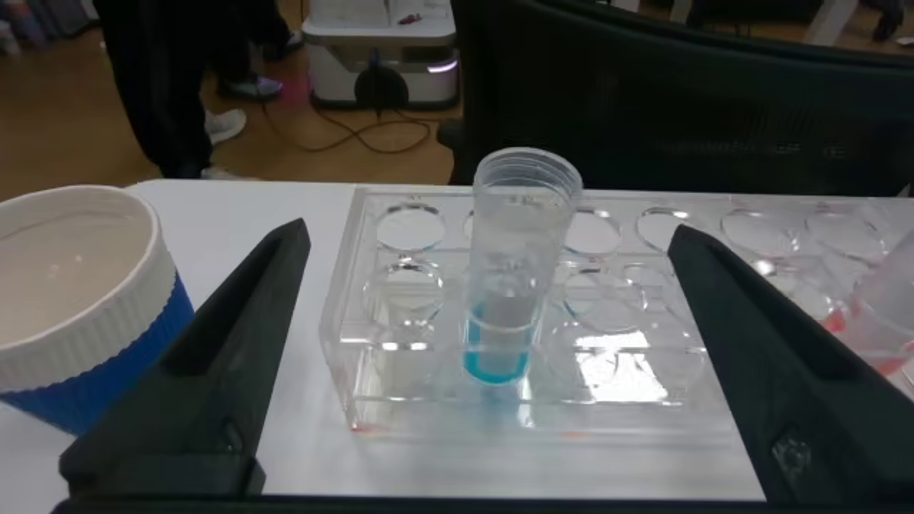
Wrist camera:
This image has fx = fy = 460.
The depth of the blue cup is 13 centimeters.
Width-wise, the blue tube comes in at 3 centimeters.
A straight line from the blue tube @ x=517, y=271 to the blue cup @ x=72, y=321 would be 13 centimeters long.
